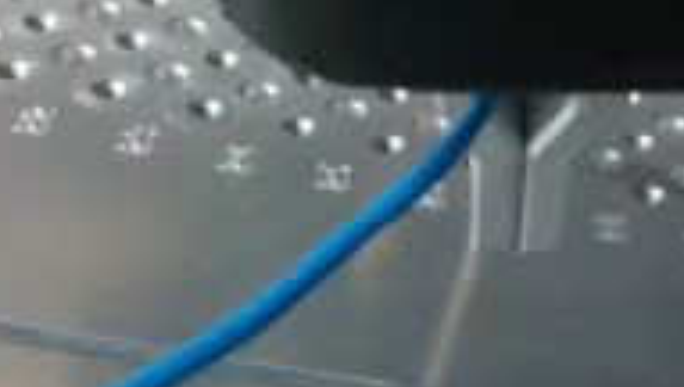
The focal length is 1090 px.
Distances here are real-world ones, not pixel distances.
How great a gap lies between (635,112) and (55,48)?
136 mm

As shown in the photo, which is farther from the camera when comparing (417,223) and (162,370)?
(417,223)

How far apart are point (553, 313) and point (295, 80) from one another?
0.274 ft

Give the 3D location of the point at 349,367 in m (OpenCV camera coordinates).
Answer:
(0.001, 0.029, 0.186)

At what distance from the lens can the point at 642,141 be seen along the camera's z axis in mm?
256

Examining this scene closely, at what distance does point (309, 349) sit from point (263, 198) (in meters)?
0.040

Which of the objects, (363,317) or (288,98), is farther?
(288,98)

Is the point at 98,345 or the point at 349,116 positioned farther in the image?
the point at 349,116

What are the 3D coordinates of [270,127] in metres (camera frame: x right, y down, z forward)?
(-0.015, -0.014, 0.234)

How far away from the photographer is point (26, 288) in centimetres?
18.8

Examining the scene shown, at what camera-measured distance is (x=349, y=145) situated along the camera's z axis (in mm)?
234

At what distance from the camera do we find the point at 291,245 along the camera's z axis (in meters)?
0.207

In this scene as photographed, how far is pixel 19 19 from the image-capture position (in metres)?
0.250

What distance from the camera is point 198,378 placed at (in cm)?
17.9

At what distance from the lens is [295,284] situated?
0.193m

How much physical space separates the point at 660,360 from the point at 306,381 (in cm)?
6.7

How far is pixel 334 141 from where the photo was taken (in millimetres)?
234
